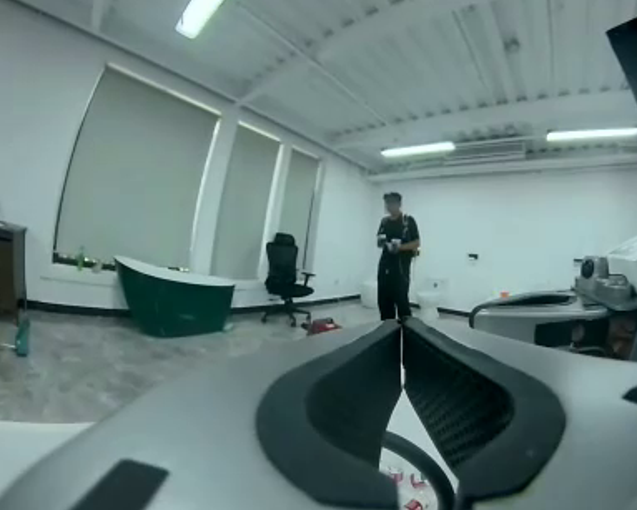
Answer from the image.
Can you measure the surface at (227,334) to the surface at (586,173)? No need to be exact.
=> ~5.7 m
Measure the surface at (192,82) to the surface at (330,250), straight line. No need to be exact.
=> ~3.5 m
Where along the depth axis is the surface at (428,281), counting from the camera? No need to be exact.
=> ~4.4 m
